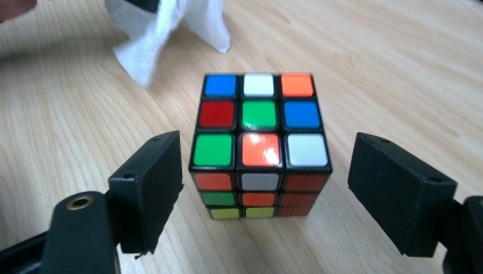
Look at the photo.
Let me know the length of the scrambled colour cube at column 259, row 137. (in inches) Write numbers in words.
=> three inches
Is the scrambled colour cube at column 259, row 137 more than 1 inch in width?
=> yes
